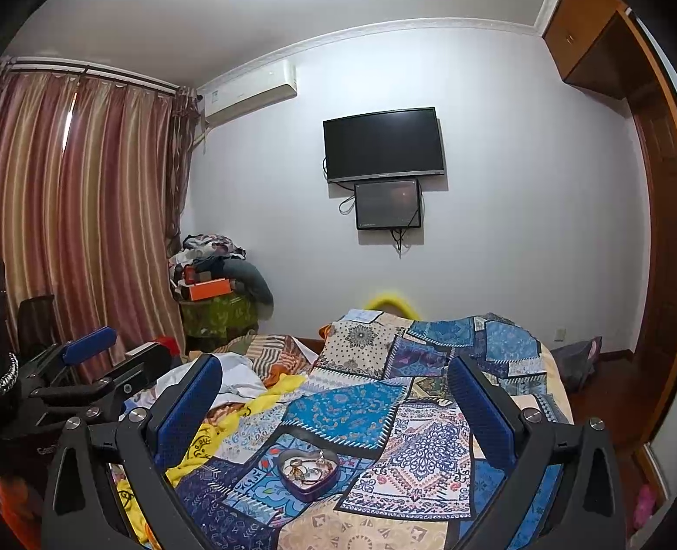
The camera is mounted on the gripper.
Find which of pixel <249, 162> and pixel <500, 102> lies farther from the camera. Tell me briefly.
Pixel <249, 162> is deeper.

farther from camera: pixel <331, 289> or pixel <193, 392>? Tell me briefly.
That's pixel <331, 289>.

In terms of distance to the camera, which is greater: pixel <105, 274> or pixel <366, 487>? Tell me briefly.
It's pixel <105, 274>.

